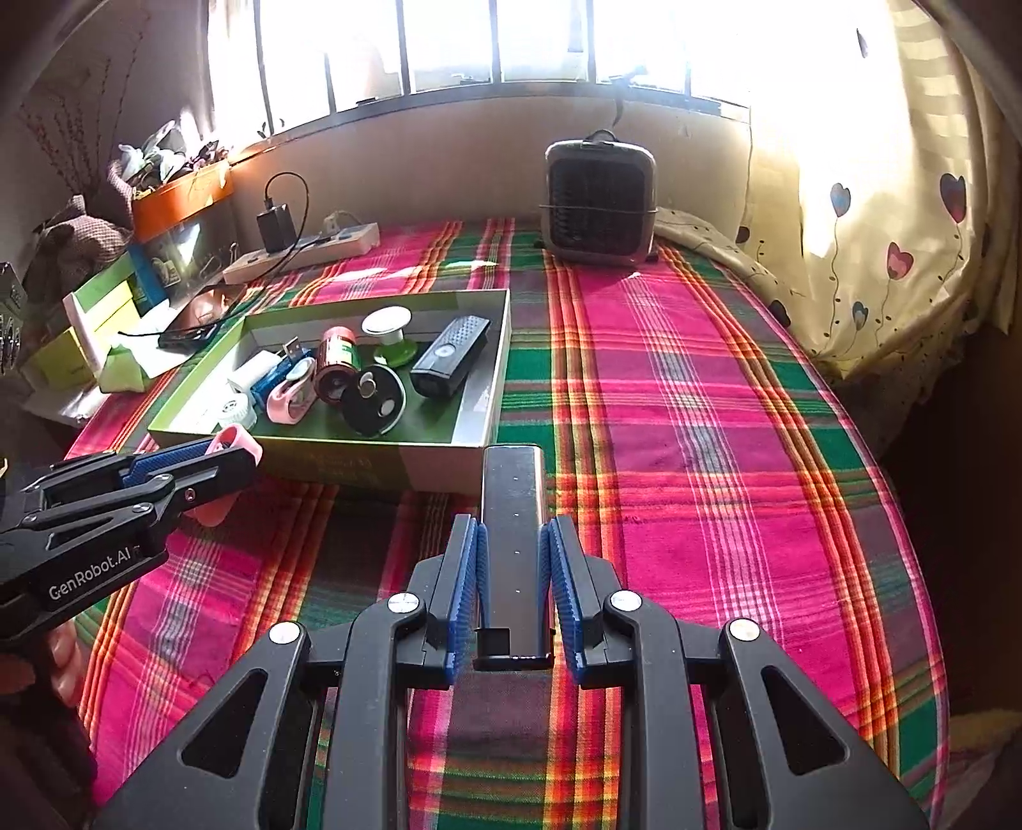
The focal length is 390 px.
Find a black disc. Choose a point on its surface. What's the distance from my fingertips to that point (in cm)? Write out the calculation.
Where the fingertips would meet: pixel (512, 536), depth ≈ 12.9 cm
Black disc: pixel (374, 398), depth ≈ 21.5 cm
Ahead = object depth − fingertip depth = 21.5 − 12.9 = 8.6 cm
Right of the fingertips ≈ -7.8 cm
Down from the fingertips ≈ -5.3 cm
Total distance = √(ahead² + right² + down²) = √(8.6² + (-7.8)² + (-5.3)²) = 12.8 cm
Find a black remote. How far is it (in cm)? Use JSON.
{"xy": [450, 355], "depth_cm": 23.1}
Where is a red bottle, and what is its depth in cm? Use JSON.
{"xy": [336, 367], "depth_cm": 22.0}
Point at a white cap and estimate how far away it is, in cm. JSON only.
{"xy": [234, 408], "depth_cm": 21.6}
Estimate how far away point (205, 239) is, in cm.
49.6
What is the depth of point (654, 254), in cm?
39.2
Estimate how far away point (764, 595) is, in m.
0.138
